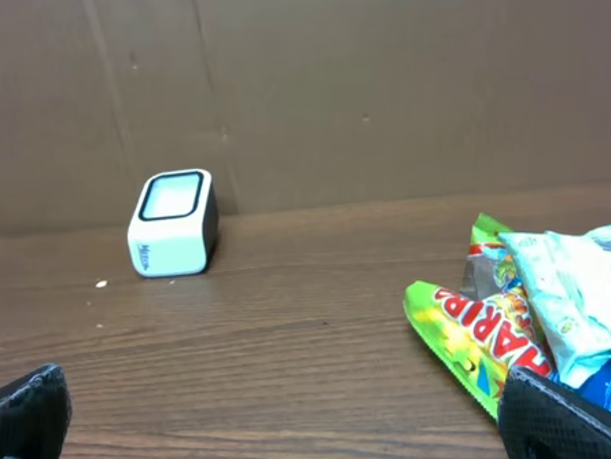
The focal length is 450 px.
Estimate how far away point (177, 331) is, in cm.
42.2
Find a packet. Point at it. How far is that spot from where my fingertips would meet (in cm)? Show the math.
Where the fingertips would meet: at (280, 389), depth ≈ 9.5 cm
Packet: at (479, 333), depth ≈ 30.0 cm
Ahead = object depth - fingertip depth = 30.0 - 9.5 = 20.5 cm
Right of the fingertips ≈ 13.4 cm
Down from the fingertips ≈ 3.8 cm
Straight-line distance = √(ahead² + right² + down²) = √(20.5² + 13.4² + 3.8²) = 24.8 cm
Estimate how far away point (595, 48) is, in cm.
50.8
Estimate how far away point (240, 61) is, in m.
0.566
